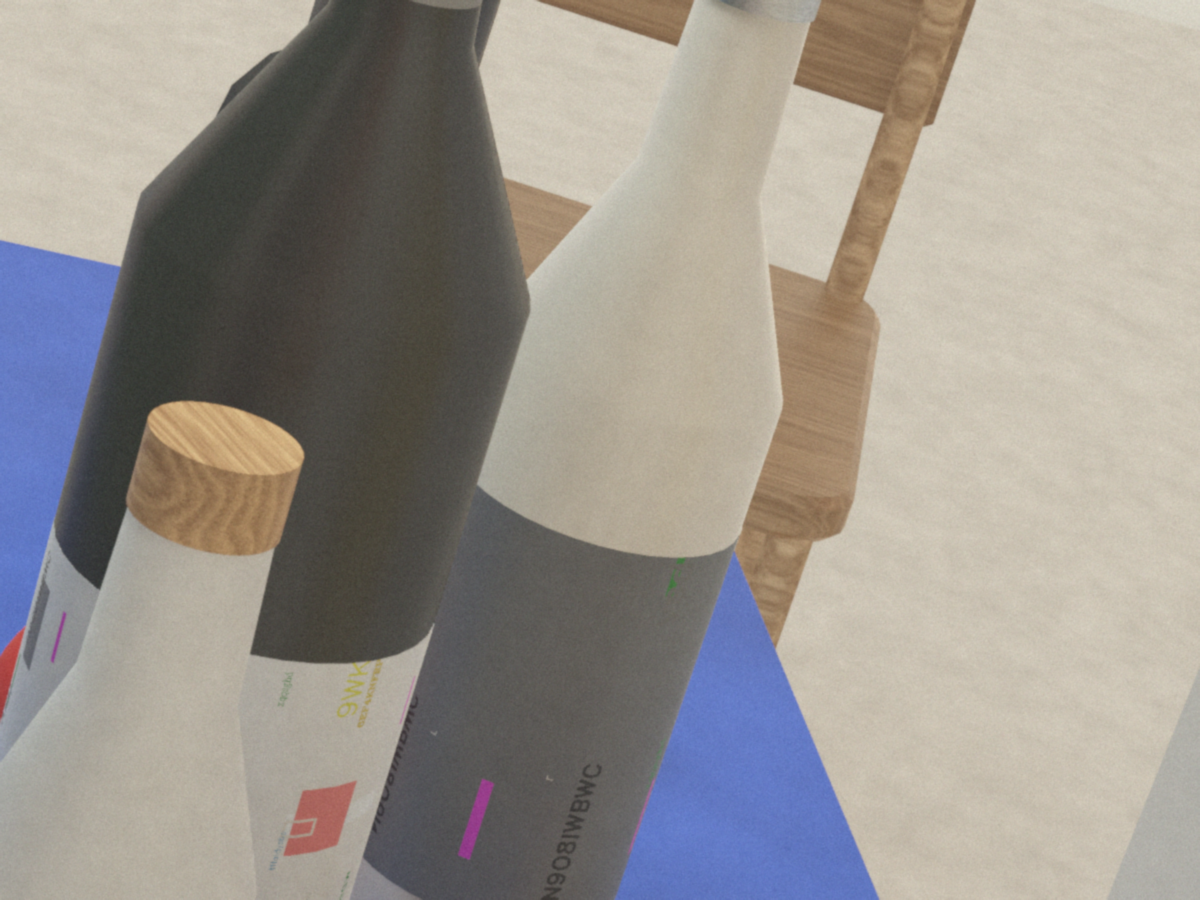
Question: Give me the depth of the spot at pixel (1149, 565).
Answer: The camera is 3.51 m from the spot at pixel (1149, 565).

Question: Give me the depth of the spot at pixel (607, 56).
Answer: The camera is 4.60 m from the spot at pixel (607, 56).

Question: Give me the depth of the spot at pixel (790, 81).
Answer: The camera is 0.88 m from the spot at pixel (790, 81).

